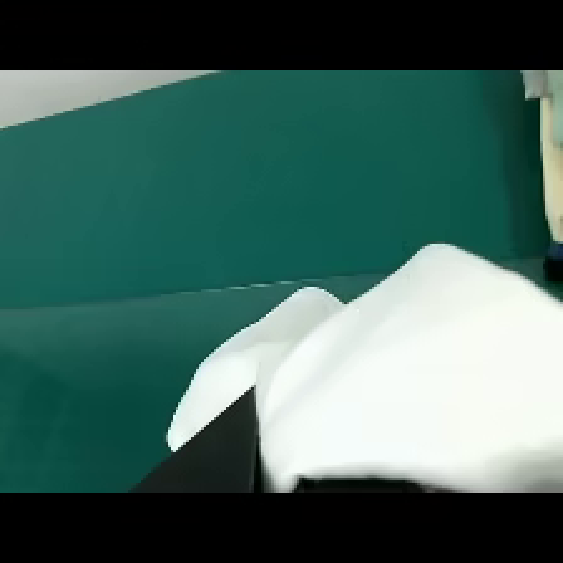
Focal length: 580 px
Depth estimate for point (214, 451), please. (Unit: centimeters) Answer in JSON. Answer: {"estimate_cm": 12.1}
